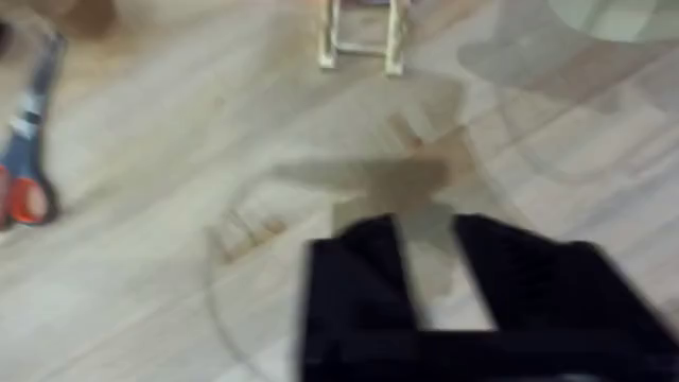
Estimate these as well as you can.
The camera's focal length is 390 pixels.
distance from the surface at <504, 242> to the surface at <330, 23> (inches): 11.6
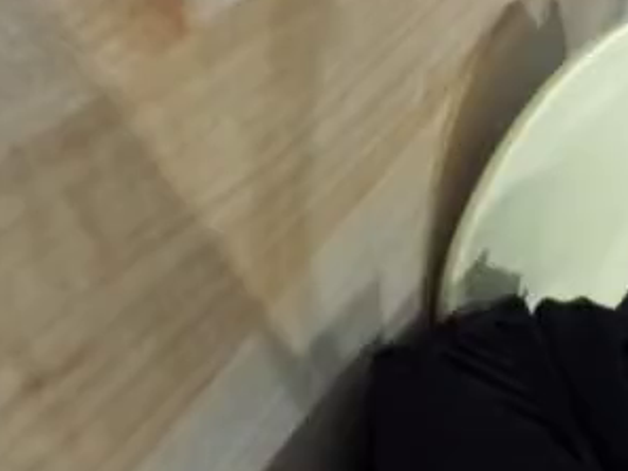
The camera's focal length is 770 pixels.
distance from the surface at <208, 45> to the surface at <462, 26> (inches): 3.3
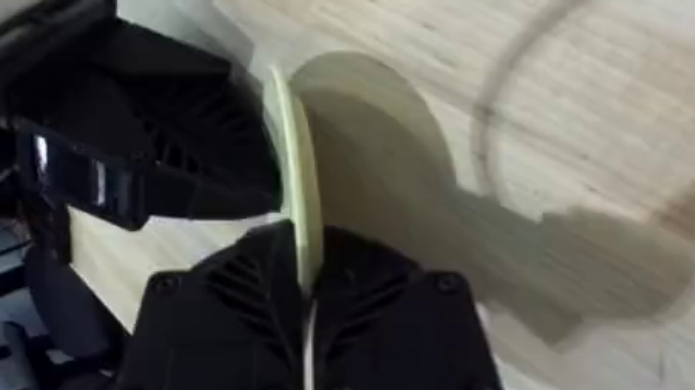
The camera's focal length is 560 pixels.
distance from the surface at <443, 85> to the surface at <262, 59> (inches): 3.6
